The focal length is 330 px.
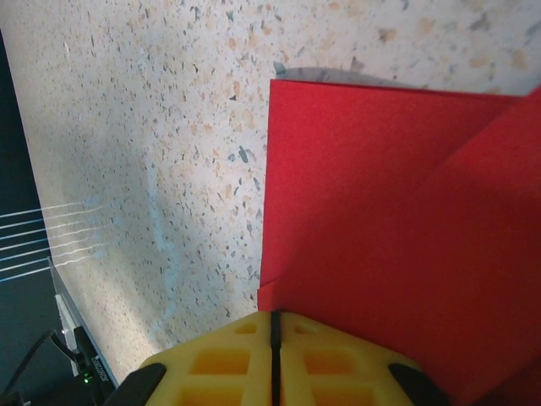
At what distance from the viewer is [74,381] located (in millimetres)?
360

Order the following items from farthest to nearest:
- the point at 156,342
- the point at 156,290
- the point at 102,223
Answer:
the point at 102,223
the point at 156,342
the point at 156,290

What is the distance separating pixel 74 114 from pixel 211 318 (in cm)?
18.8

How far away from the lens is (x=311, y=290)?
8.1 centimetres

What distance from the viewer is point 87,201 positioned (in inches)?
10.23

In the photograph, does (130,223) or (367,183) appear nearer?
(367,183)

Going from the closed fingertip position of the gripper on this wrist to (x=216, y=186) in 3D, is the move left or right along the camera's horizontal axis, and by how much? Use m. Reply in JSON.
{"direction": "left", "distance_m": 0.019}

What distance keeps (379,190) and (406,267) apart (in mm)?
15

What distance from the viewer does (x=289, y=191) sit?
3.10 inches

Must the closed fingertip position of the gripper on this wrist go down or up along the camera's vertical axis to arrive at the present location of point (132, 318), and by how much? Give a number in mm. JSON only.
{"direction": "down", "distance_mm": 44}

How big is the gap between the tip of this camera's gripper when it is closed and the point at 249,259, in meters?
0.02

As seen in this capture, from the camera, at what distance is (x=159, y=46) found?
11.9 cm

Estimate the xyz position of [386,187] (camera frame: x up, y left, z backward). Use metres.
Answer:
(0.003, -0.021, -0.061)

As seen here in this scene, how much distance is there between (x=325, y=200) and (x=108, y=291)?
25.5 cm

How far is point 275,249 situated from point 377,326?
3.1 cm

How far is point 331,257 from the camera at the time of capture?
0.241 feet

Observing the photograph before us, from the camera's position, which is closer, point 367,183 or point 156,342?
point 367,183

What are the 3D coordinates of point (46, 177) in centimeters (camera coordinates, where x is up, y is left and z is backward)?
(3.6, 27.8, -40.4)

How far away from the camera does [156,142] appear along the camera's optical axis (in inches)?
5.41

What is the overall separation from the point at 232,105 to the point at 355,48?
0.136ft

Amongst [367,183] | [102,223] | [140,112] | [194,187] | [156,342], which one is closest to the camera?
[367,183]

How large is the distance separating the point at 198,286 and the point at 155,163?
0.06 meters

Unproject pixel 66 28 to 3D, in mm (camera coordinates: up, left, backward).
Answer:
(111, 128, -204)

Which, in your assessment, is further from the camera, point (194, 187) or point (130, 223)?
point (130, 223)

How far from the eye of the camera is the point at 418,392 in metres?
0.05

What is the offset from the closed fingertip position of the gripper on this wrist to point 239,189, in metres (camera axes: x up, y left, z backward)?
(0.040, 0.011, -0.007)

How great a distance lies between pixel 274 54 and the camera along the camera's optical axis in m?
0.08
